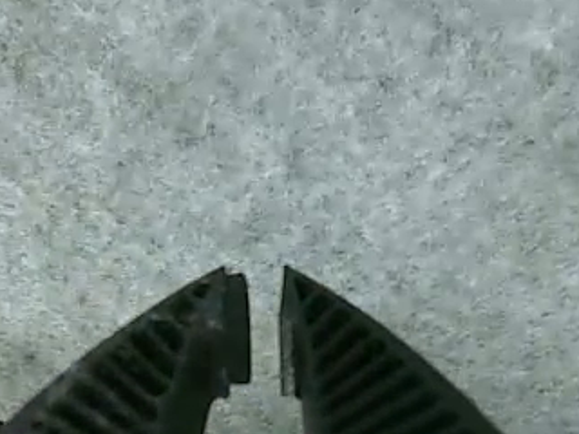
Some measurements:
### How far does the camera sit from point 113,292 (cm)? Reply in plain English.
Point 113,292 appears at a camera distance of 22.0 cm.

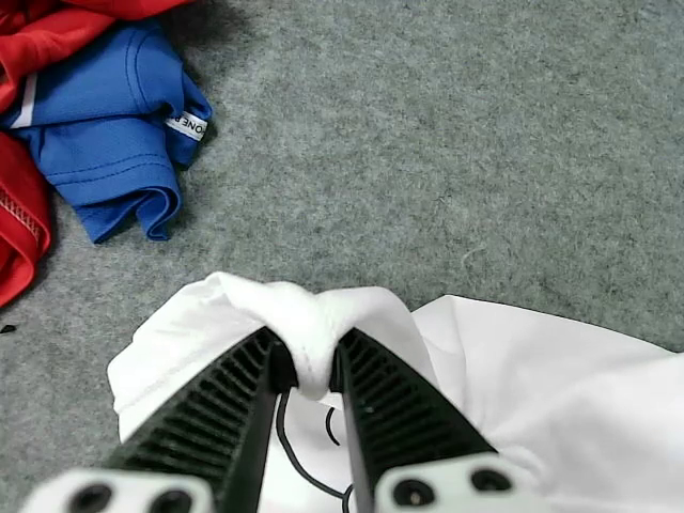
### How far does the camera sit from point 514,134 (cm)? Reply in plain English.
Point 514,134 appears at a camera distance of 27.0 cm.

